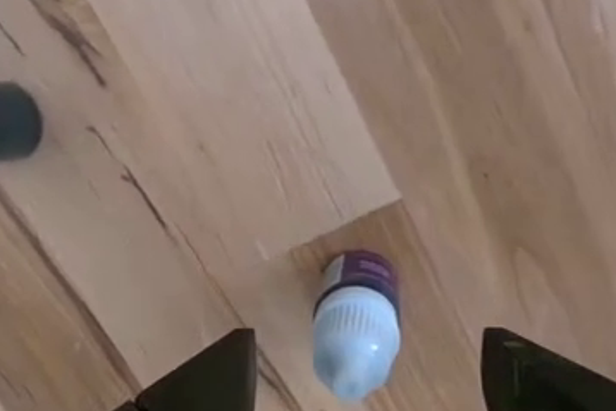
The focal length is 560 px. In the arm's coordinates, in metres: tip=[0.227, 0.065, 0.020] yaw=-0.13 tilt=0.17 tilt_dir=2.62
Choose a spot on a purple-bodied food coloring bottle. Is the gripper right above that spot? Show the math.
Purple-bodied food coloring bottle: pixel (351, 322)
Going straight down, the gripper lands at: (373, 349)
Gap right in the picture ~ -0.005 m
Gap up in the picture ~ 0.006 m
Picture right, in the arm's axes = (cos(yaw), sin(yaw)) = (cos(-0.13), sin(-0.13)) = (0.992, -0.130)
Picture up, in the arm's axes = (-sin(yaw), cos(yaw)) = (0.130, 0.992)
Move = gap right * picture right + gap up * picture up = -0.005 * (0.992, -0.130) + 0.006 * (0.130, 0.992) = (-0.004, 0.007) m
Goal = tip + move = (0.227, 0.065) + (-0.004, 0.007) = (0.223, 0.072) m
Distance to move = sqrt((-0.004)**2 + 0.007**2) = 0.008 m
Lined up (within 0.02 m)? 0.008 < 0.02, so yes
